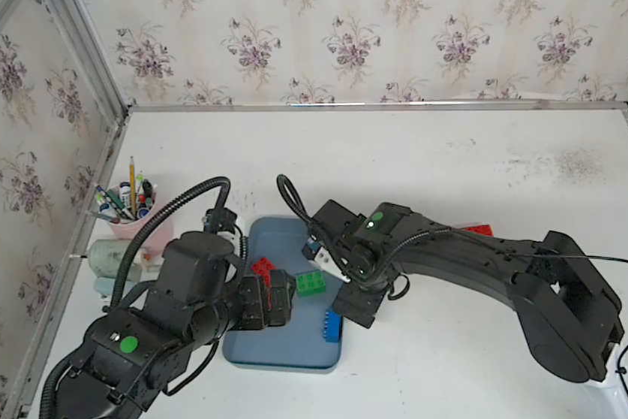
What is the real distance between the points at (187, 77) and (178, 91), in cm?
4.6
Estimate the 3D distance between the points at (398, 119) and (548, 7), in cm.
39.3
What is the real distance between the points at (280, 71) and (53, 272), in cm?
59.6
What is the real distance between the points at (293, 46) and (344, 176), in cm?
30.0
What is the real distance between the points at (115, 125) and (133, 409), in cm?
91.6
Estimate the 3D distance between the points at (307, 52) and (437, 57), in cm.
28.3
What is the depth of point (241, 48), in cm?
117.0
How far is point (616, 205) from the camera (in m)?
1.099
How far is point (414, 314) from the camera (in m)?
0.939
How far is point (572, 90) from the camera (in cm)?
127.6
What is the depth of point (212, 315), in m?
0.592
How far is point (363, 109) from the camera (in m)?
1.273
